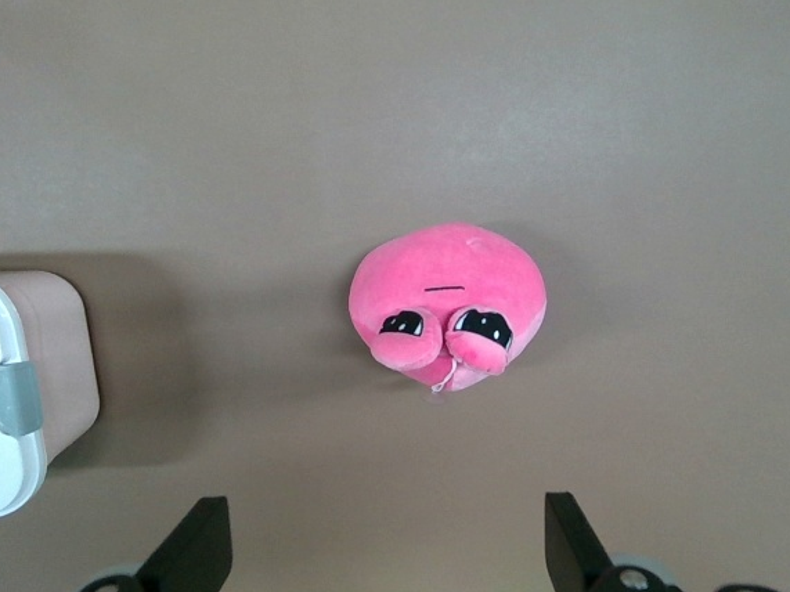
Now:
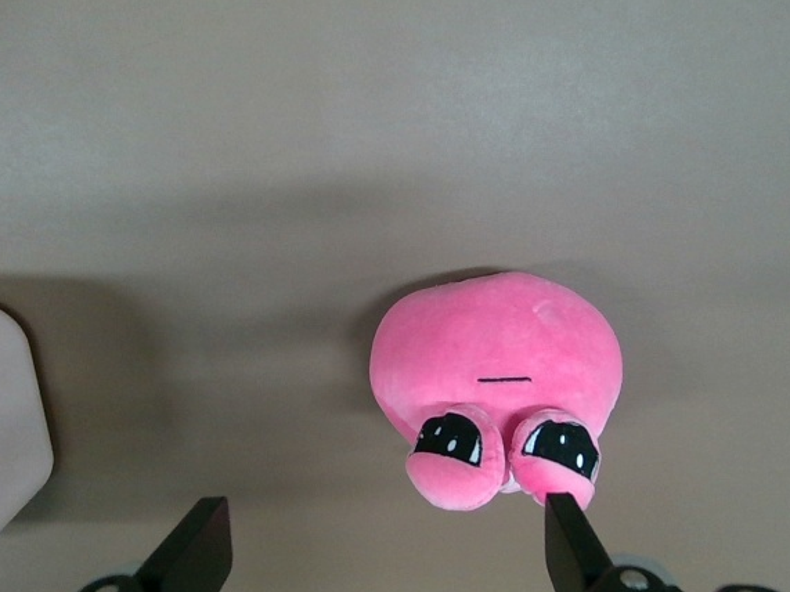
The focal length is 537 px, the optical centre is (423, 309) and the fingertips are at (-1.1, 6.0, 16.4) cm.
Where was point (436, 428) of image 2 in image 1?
[392, 320]
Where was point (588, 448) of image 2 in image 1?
[504, 328]
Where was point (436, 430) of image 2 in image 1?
[392, 321]
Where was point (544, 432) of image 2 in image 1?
[470, 316]
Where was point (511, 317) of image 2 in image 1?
[449, 246]
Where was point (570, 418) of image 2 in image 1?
[491, 309]
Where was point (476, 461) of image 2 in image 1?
[418, 333]
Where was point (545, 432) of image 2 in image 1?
[471, 316]
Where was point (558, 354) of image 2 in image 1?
[485, 272]
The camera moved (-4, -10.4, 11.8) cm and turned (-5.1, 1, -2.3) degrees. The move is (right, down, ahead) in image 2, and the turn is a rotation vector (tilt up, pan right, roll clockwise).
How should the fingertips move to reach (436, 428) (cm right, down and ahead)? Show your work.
Match in image 1: (392, 320)
Lens distortion: small
Without the rotation = (392, 320) rotated by (5.1, -1, 2.3) degrees = (383, 271)
Parallax in y = 271 − 428 = -157 px
Pixels from centre = 271 − 309 = -38 px
Depth = (focal length × move down − pixels from centre × move ahead) ÷ parallax = (537 × (-10.4) − (-38) × 11.8) ÷ (-157) = (-5584.8 − (-448.4)) ÷ (-157) = -5136.4 ÷ (-157) = 32.7 cm
Right of the camera = (x − centre x) × depth ÷ focal length = (436 − 423) × 32.7 ÷ 537 = 0.8 cm
Down from the camera = (y − centre y) × depth ÷ focal length = (428 − 309) × 32.7 ÷ 537 = 7.2 cm
From the fingertips = (right, down, depth) − fingertips = (0.8, 7.2, 32.7) − (-1.1, 6.0, 16.4) = (1.9, 1.2, 16.3) cm
Between the fingers? no
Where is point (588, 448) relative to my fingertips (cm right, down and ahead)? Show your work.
Match in image 1: (504, 328)
Lens distortion: small
Without the rotation = (504, 328) rotated by (5.1, -1, 2.3) degrees = (495, 283)
Parallax in y = 283 − 448 = -165 px
Pixels from centre = 283 − 309 = -26 px
Depth = (focal length × move down − pixels from centre × move ahead) ÷ parallax = (537 × (-10.4) − (-26) × 11.8) ÷ (-165) = (-5584.8 − (-306.8)) ÷ (-165) = -5278 ÷ (-165) = 32.0 cm
Right of the camera = (x − centre x) × depth ÷ focal length = (588 − 423) × 32.0 ÷ 537 = 9.8 cm
Down from the camera = (y − centre y) × depth ÷ focal length = (448 − 309) × 32.0 ÷ 537 = 8.3 cm
From the fingertips = (right, down, depth) − fingertips = (9.8, 8.3, 32.0) − (-1.1, 6.0, 16.4) = (10.9, 2.3, 15.6) cm
Between the fingers? no
